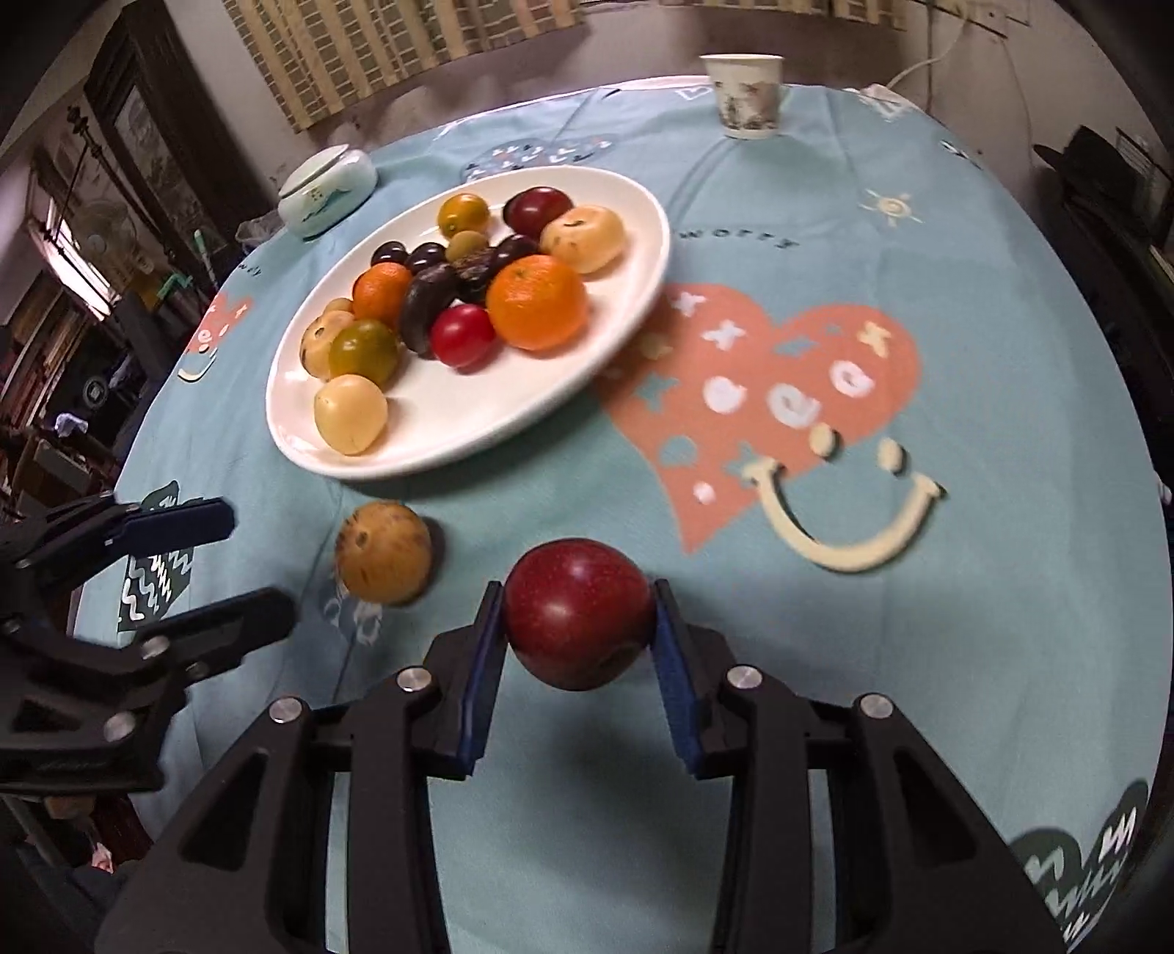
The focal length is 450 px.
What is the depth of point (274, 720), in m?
0.059
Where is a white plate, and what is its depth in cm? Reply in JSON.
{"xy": [632, 221], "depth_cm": 22.1}
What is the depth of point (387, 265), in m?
0.223
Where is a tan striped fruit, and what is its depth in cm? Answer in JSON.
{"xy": [384, 552], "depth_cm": 15.5}
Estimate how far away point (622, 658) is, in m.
0.103
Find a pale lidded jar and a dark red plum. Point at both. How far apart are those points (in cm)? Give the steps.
Pale lidded jar: pixel (327, 189), depth ≈ 38.7 cm
Dark red plum: pixel (578, 622), depth ≈ 9.7 cm
Difference across the image ≈ 47.7 cm
Depth difference = 38.7 - 9.7 = 29.0 cm
Distance = √(difference across the image² + depth difference²) = √(47.7² + 29.0²) = 55.8 cm
